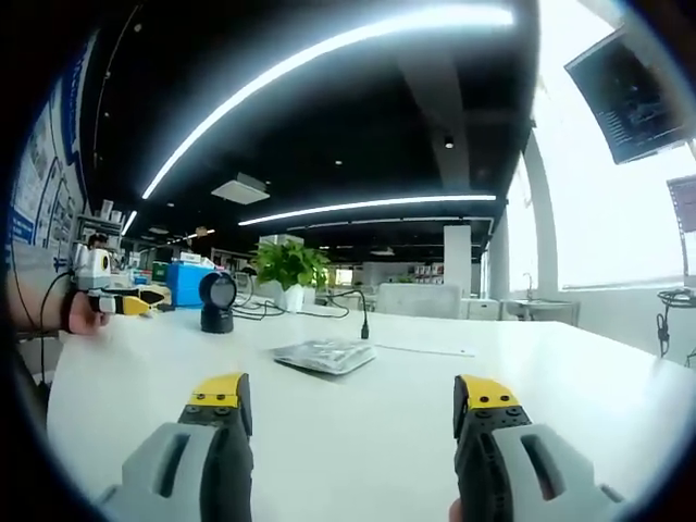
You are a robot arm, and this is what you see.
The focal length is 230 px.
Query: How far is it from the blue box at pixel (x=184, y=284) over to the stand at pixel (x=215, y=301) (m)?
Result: 0.32 m.
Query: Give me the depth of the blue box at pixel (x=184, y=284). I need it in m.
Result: 0.60 m.
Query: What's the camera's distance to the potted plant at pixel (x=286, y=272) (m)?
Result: 0.92 m.
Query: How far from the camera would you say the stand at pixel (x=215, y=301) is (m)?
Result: 0.43 m.
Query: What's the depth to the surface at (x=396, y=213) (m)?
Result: 4.75 m.
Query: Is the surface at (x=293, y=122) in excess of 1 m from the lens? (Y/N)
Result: Y.
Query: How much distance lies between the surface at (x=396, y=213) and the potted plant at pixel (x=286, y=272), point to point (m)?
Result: 4.14 m.
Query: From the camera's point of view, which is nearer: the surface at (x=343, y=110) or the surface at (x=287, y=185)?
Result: The surface at (x=343, y=110).
